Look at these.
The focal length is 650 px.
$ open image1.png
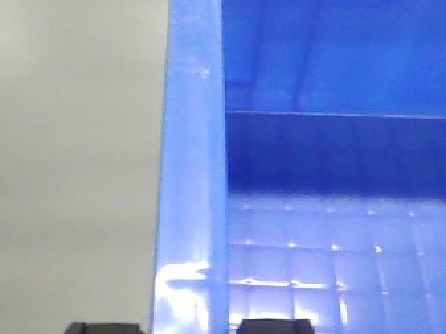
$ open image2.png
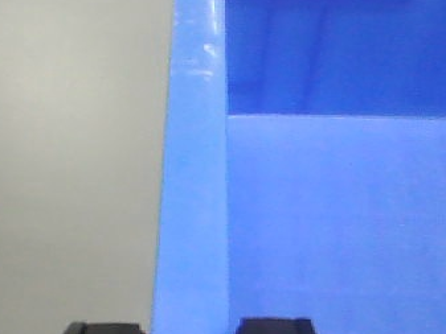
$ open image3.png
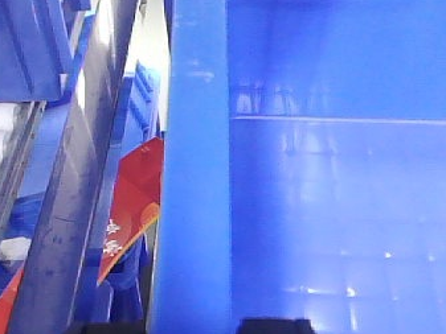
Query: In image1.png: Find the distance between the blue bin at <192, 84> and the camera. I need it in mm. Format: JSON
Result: {"estimate_mm": 132}
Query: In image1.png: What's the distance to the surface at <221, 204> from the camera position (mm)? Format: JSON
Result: {"estimate_mm": 116}
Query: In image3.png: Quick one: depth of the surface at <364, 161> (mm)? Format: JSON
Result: {"estimate_mm": 345}
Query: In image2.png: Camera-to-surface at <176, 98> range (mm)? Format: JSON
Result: {"estimate_mm": 131}
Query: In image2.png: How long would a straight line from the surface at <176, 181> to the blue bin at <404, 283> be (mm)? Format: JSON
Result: {"estimate_mm": 221}
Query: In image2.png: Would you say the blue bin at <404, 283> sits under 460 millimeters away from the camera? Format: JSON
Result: {"estimate": true}
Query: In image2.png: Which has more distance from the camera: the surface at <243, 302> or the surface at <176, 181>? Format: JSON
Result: {"estimate": "surface at <243, 302>"}
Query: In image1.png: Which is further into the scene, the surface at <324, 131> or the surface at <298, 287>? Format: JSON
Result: {"estimate": "surface at <324, 131>"}
